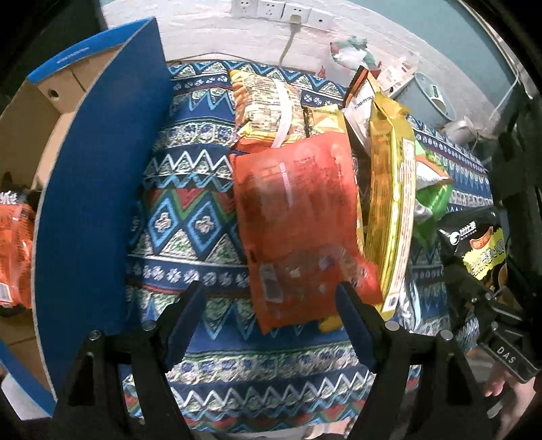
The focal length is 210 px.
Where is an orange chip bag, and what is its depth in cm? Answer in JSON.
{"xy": [296, 199], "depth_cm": 15.2}
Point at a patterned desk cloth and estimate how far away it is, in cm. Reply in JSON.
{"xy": [237, 379], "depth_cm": 14.6}
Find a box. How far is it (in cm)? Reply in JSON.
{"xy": [98, 162], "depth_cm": 9.2}
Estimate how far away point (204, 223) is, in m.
0.163
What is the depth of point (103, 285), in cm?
10.3
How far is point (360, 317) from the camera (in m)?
0.077
